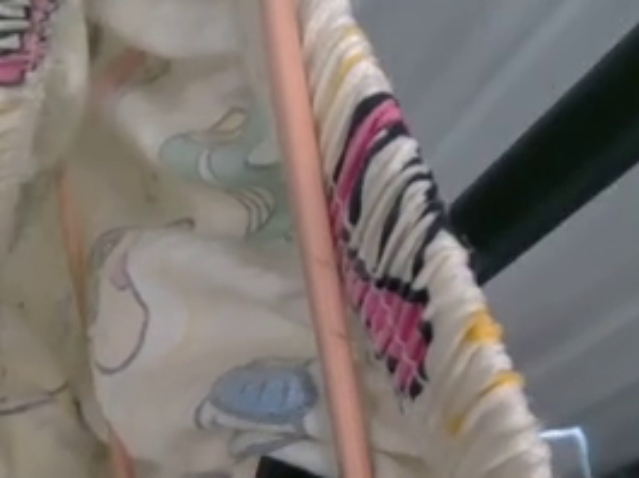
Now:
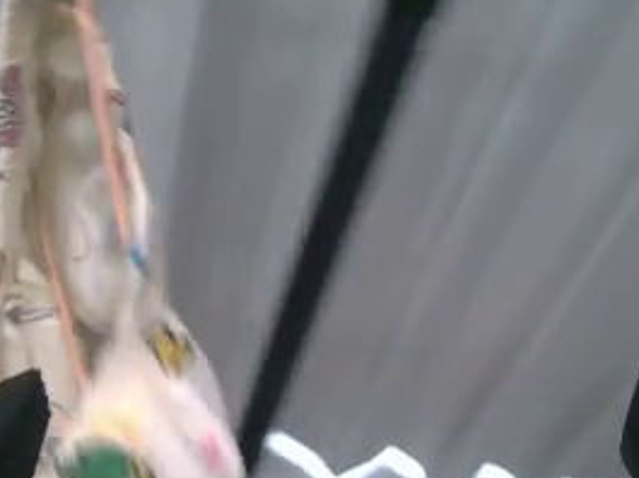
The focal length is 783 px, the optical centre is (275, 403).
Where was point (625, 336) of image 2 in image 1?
[598, 276]
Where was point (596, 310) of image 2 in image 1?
[579, 244]
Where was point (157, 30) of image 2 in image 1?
out of view
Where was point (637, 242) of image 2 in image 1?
out of view
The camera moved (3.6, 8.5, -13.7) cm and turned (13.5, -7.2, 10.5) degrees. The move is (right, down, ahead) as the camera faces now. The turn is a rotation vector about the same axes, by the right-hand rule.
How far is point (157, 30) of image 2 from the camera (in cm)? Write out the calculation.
In image 1: out of view, so can't triangulate
Depth ≈ 81.0 cm
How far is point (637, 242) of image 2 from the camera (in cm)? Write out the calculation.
In image 1: out of view, so can't triangulate
Depth ≈ 106.7 cm
